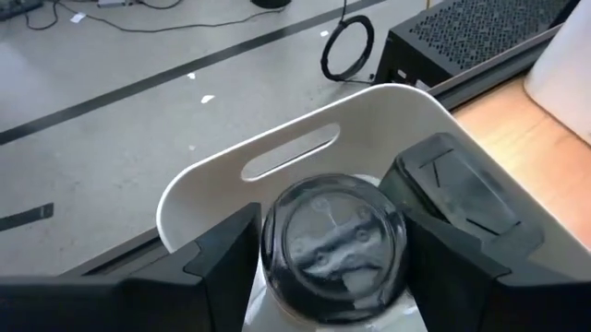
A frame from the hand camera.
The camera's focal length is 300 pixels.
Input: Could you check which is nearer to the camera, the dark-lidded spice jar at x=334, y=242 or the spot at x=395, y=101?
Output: dark-lidded spice jar at x=334, y=242
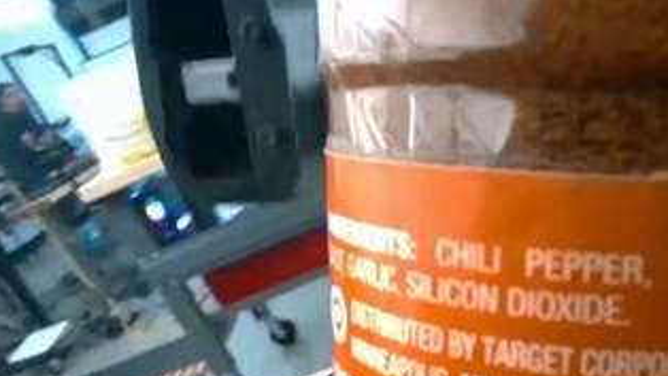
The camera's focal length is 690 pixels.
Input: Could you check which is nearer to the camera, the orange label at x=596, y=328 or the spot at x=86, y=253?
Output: orange label at x=596, y=328
